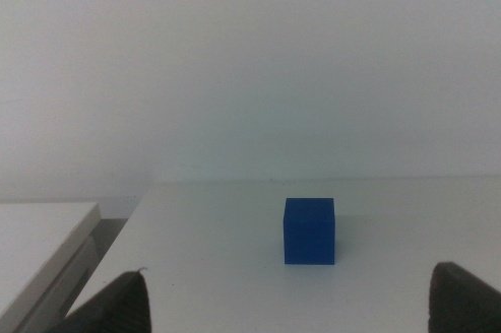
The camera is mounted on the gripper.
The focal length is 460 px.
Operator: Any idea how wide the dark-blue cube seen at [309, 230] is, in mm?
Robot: about 48 millimeters
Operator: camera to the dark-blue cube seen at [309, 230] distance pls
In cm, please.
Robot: about 43.6 centimeters
